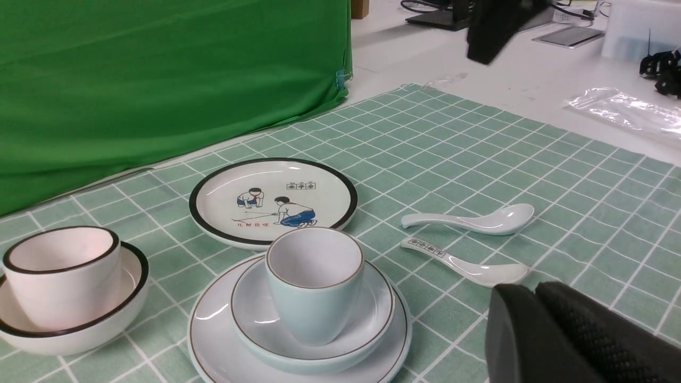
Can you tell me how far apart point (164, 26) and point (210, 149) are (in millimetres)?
175

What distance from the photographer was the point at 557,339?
0.09m

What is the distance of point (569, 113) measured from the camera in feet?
2.92

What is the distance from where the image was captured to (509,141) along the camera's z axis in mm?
770

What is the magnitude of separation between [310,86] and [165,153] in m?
0.28

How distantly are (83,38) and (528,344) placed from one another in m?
0.60

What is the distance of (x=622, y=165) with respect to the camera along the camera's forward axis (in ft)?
2.34

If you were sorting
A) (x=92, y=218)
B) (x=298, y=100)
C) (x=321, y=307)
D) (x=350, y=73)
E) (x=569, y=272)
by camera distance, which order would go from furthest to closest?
(x=350, y=73) → (x=298, y=100) → (x=92, y=218) → (x=569, y=272) → (x=321, y=307)

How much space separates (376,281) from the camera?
423 millimetres

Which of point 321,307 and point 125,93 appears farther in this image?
point 125,93

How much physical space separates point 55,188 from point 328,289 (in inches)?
16.51

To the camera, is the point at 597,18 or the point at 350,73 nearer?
the point at 350,73

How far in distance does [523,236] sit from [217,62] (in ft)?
1.52

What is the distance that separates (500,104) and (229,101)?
1.685 feet

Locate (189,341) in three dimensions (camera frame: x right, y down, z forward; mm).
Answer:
(-119, 112, 374)

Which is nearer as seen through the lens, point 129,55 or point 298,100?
point 129,55

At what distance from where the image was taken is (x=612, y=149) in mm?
760

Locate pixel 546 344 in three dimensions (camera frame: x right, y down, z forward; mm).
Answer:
(38, 27, 89)

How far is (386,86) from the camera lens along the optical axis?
3.203 ft

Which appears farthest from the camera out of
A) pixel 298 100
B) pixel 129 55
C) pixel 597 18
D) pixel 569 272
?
pixel 597 18

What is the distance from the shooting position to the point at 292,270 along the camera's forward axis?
37.6cm

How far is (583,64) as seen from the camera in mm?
1181

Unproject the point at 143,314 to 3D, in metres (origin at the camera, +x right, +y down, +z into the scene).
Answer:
(-0.174, 0.103, 0.422)
